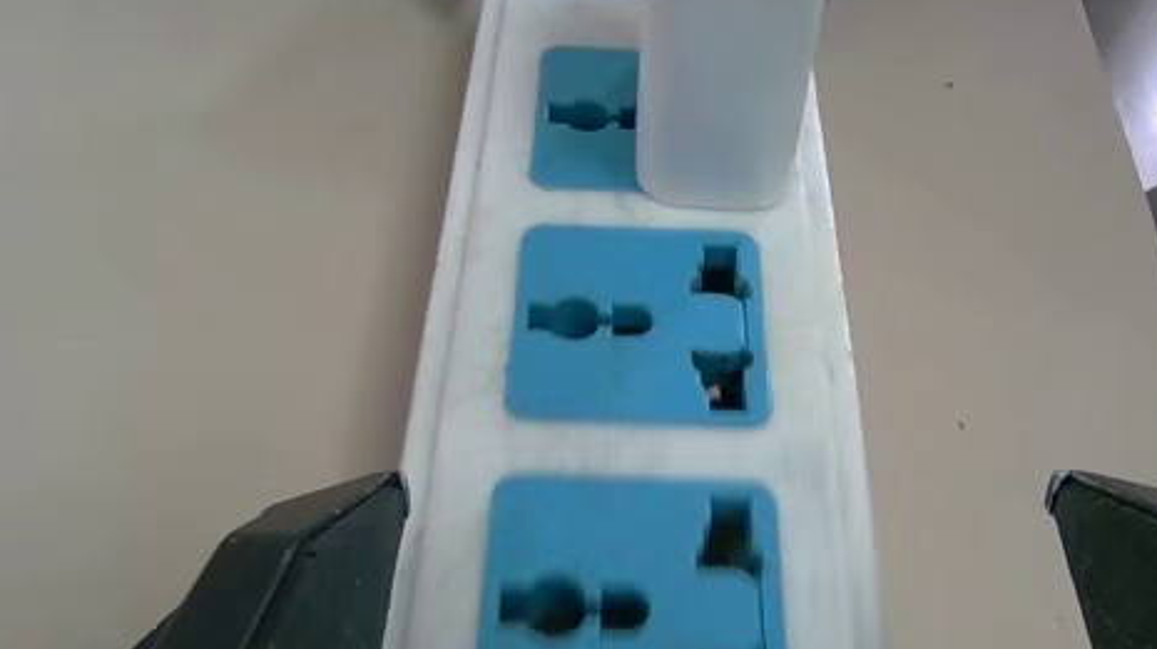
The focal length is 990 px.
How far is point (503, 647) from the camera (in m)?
0.104
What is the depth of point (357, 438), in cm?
15.6
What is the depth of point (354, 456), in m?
0.154
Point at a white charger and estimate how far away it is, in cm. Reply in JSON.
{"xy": [740, 8], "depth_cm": 11.3}
